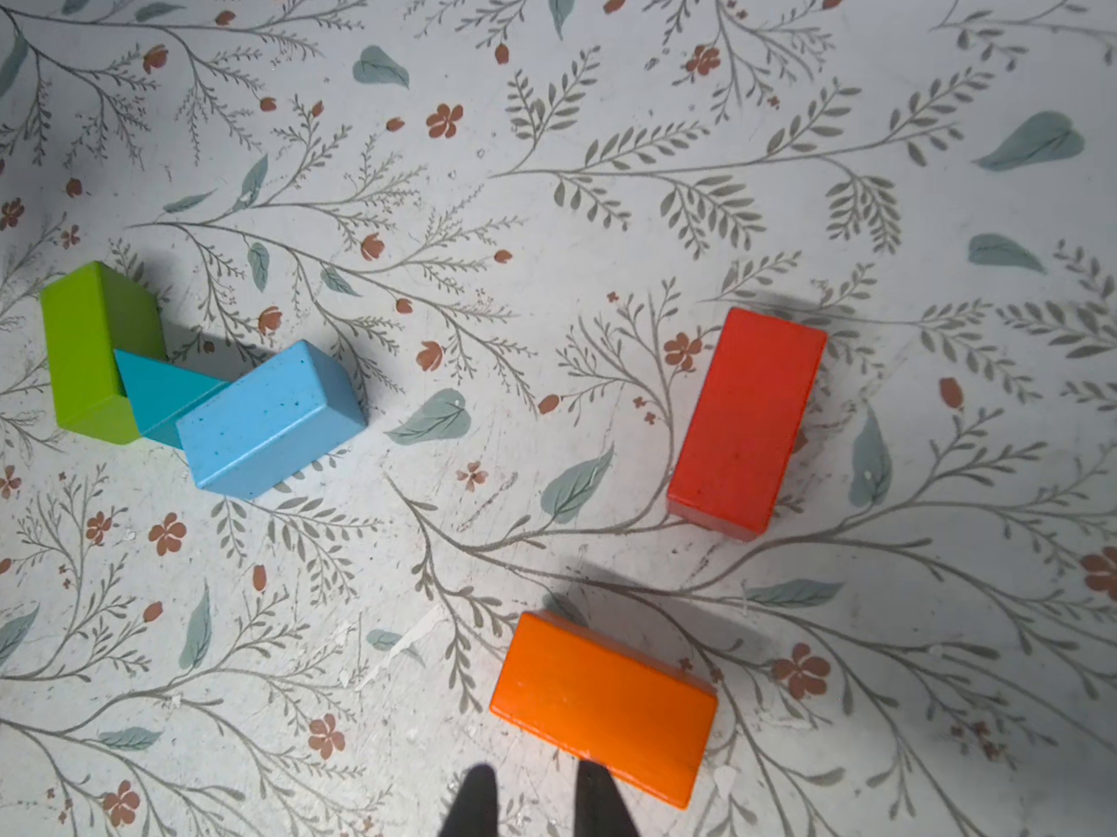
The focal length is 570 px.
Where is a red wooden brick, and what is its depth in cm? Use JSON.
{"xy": [748, 421], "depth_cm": 16.7}
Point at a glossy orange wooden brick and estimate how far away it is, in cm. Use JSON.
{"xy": [602, 707], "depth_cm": 16.0}
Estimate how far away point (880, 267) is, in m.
0.20
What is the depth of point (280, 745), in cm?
20.8
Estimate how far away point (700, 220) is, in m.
0.21
